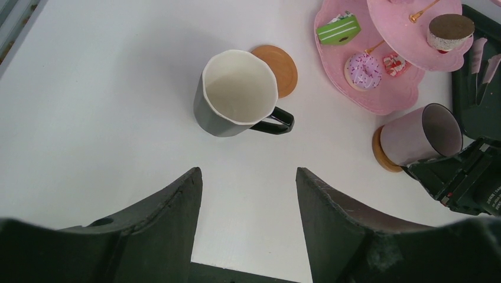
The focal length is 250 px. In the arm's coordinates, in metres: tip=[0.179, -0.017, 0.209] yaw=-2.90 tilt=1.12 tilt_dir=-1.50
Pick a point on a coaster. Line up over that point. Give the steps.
Coaster: pixel (268, 53)
Where the gripper would land: (199, 186)
Error right in the picture ~ 0.102 m
Error up in the picture ~ 0.214 m
Picture right, in the arm's axes = (cos(yaw), sin(yaw)) = (cos(-2.90), sin(-2.90)) = (-0.971, -0.239)
Picture up, in the arm's axes = (-sin(yaw), cos(yaw)) = (0.239, -0.971)
Move = error right * picture right + error up * picture up = 0.102 * (-0.971, -0.239) + 0.214 * (0.239, -0.971) = (-0.048, -0.232) m
New position = tip + move = (0.179, -0.017) + (-0.048, -0.232) = (0.131, -0.249) m
Length of the move = sqrt((-0.048)**2 + (-0.232)**2) = 0.237 m
Lined up before moving (within 0.02 m)? 0.237 >= 0.02, so no
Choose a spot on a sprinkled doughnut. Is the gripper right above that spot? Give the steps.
Sprinkled doughnut: pixel (362, 68)
Where the gripper would land: (199, 186)
Error right in the picture ~ 0.264 m
Error up in the picture ~ 0.202 m
Picture right, in the arm's axes = (cos(yaw), sin(yaw)) = (cos(-2.90), sin(-2.90)) = (-0.971, -0.239)
Picture up, in the arm's axes = (-sin(yaw), cos(yaw)) = (0.239, -0.971)
Move = error right * picture right + error up * picture up = 0.264 * (-0.971, -0.239) + 0.202 * (0.239, -0.971) = (-0.208, -0.259) m
New position = tip + move = (0.179, -0.017) + (-0.208, -0.259) = (-0.029, -0.276) m
Length of the move = sqrt((-0.208)**2 + (-0.259)**2) = 0.332 m
Lined up (within 0.02 m)? 0.332 >= 0.02, so no
